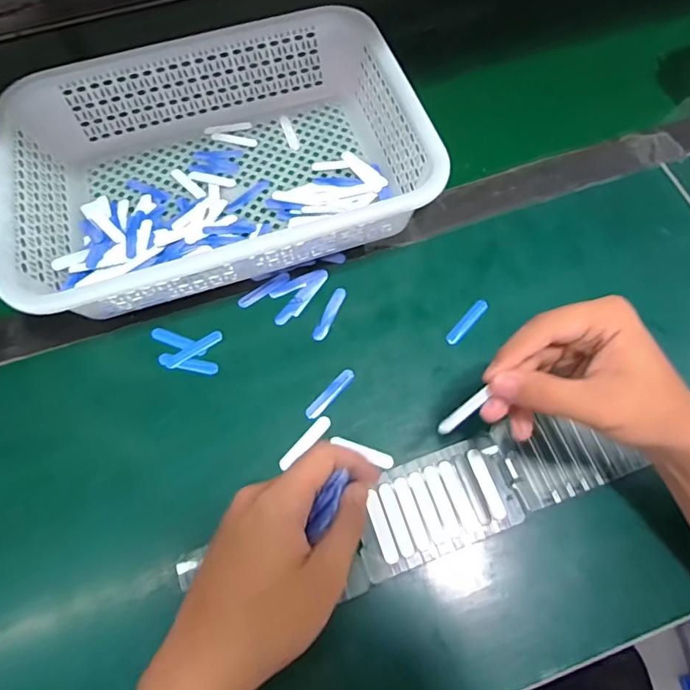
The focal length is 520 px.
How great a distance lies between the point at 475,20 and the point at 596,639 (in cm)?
82.4

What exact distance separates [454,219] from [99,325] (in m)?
0.340

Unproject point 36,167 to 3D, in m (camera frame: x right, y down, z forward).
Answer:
(-0.283, -0.164, 0.473)

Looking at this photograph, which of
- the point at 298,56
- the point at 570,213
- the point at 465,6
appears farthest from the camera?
the point at 465,6

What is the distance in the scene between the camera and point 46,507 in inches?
16.56

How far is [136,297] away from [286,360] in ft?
0.432

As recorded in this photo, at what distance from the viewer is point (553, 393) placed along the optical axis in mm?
282

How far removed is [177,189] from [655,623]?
0.537 metres

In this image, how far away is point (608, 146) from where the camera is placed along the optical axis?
51.1cm

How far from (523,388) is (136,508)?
301 millimetres

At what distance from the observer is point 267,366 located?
1.451ft

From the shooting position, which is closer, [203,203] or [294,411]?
[294,411]

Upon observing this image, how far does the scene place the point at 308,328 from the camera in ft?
1.469

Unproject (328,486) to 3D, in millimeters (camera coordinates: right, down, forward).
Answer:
(-9, 79, 300)

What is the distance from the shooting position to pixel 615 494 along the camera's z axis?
0.385 meters

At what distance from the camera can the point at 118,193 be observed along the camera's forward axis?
1.687 ft

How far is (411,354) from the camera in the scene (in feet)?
1.435

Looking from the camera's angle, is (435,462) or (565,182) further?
(565,182)

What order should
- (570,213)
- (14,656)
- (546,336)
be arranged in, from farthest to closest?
1. (570,213)
2. (14,656)
3. (546,336)

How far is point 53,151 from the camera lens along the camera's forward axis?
19.75 inches

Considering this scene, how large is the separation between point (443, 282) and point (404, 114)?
0.507 feet

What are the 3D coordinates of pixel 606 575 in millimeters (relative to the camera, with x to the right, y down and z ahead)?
(187, 163, 374)

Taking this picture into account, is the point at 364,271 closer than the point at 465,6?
Yes
